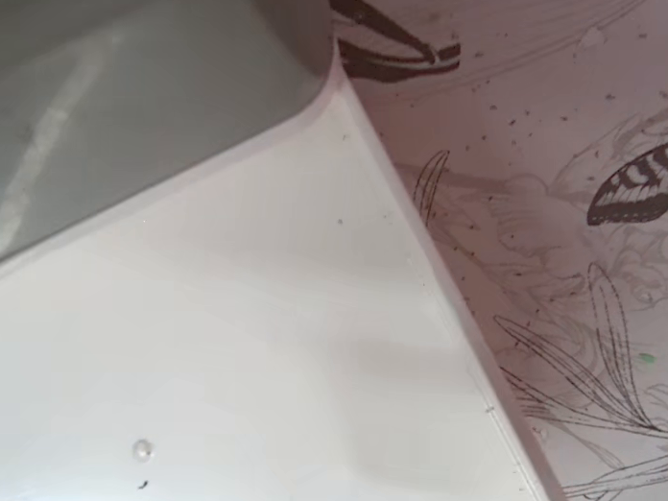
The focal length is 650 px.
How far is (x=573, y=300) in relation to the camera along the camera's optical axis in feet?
0.84

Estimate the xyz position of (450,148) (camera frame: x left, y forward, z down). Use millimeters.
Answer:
(-46, 261, -38)

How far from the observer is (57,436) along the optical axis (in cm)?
17.8

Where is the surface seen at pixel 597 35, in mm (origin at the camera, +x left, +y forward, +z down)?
(-103, 259, -78)

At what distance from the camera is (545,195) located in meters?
0.26

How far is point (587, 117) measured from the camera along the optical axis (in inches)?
10.15

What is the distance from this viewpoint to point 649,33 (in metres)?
0.26

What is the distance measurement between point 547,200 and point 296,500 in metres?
0.15

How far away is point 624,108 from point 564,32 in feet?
0.12

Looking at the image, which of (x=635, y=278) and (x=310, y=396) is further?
(x=635, y=278)

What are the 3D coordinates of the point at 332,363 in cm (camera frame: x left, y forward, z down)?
(0.1, 17.5, 2.9)

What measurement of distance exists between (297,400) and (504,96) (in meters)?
0.15

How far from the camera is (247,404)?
0.577 feet

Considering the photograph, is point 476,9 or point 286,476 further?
point 476,9

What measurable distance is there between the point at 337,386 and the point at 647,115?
167mm

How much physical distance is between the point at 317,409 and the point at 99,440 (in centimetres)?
6.2

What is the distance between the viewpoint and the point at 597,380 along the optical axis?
0.25m

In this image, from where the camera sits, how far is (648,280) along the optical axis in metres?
0.25

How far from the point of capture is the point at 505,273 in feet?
0.85

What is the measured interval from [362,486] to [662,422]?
0.14 meters
